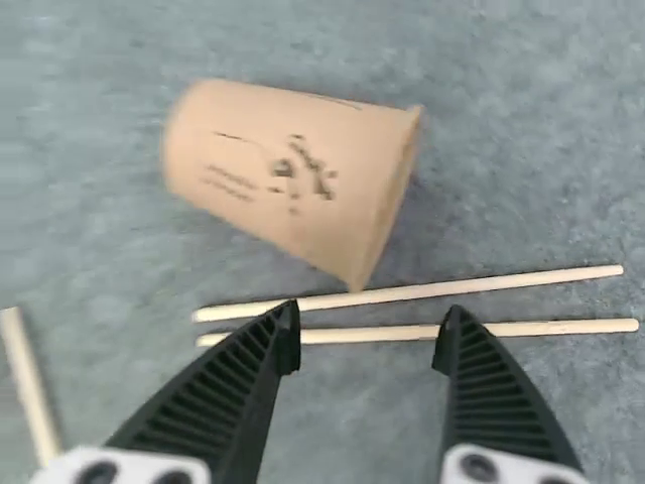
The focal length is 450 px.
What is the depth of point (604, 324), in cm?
20.5
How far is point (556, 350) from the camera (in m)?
0.205
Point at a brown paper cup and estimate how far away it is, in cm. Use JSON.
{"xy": [293, 176], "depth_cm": 16.4}
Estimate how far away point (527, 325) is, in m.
0.204
